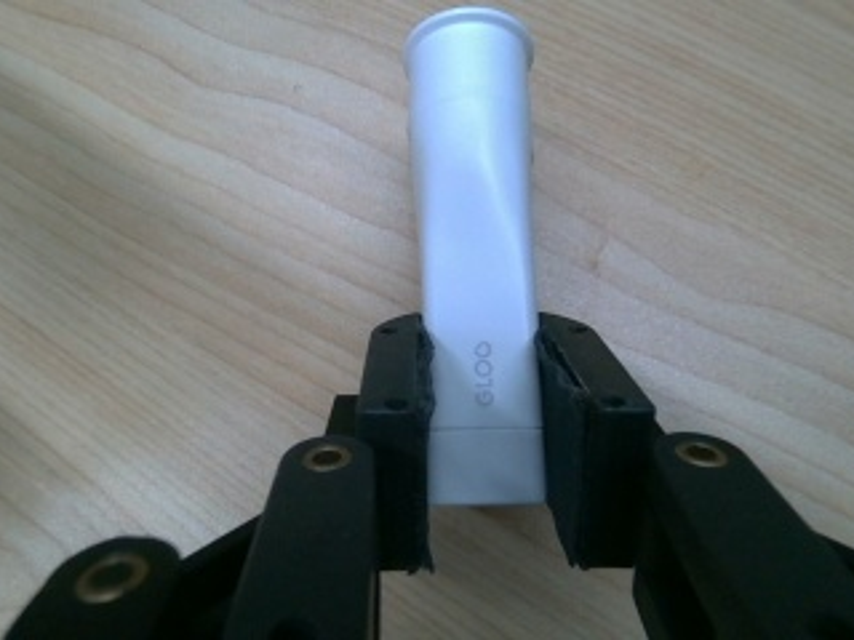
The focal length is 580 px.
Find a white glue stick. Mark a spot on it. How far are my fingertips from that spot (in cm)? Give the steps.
Where the fingertips would meet: at (474, 364), depth ≈ 11.2 cm
White glue stick: at (473, 241), depth ≈ 9.7 cm
Forward = object depth − fingertip depth = 9.7 − 11.2 = -1.5 cm
Right of the fingertips ≈ -0.1 cm
Down from the fingertips ≈ -2.2 cm
Distance = √(forward² + right² + down²) = √((-1.5)² + (-0.1)² + (-2.2)²) = 2.7 cm
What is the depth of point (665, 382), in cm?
12.5
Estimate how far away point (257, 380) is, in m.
0.123
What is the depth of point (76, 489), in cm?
11.6
